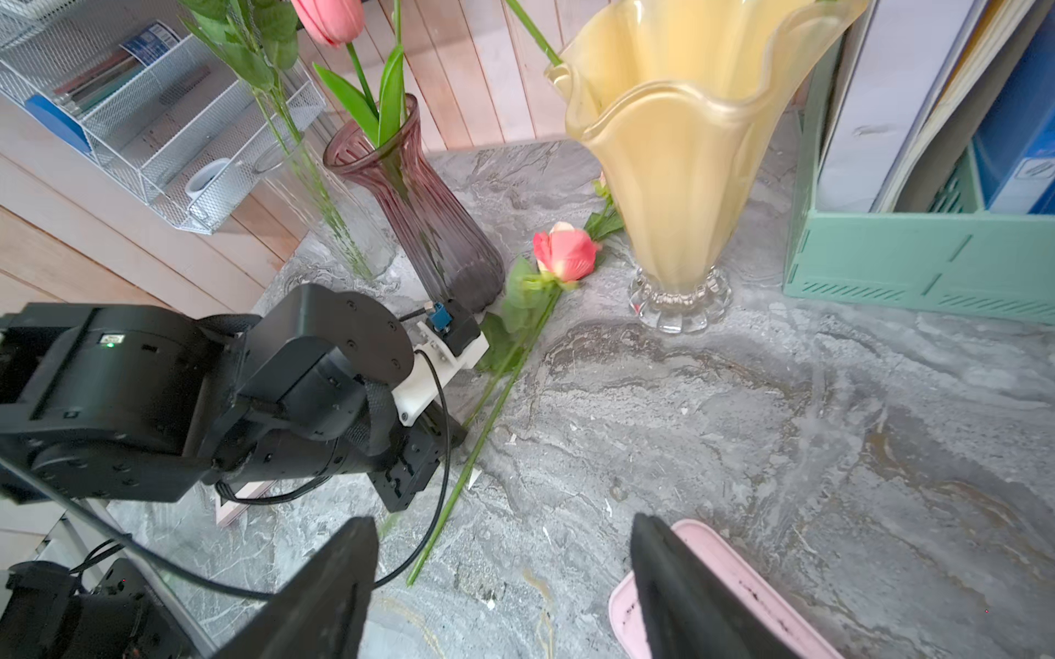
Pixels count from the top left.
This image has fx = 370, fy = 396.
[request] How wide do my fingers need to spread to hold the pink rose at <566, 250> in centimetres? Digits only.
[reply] 6.9
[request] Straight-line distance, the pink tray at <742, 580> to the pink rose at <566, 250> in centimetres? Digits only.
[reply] 28.1
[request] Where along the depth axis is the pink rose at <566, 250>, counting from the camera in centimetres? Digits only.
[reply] 38.2
